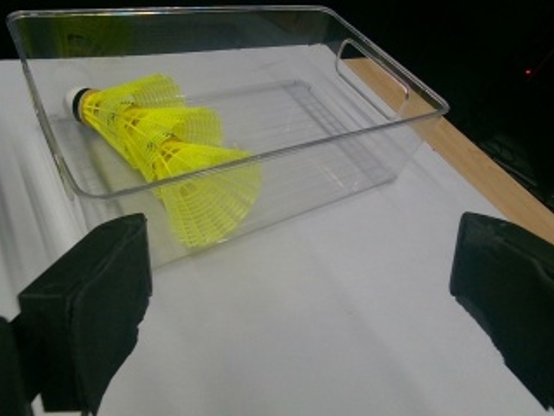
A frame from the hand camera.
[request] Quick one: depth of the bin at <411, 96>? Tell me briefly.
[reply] Looks like 12.0 inches.
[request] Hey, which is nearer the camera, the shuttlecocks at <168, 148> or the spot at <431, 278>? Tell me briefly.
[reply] That would be the shuttlecocks at <168, 148>.
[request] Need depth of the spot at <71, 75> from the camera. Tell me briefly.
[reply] 10.6 inches, roughly.
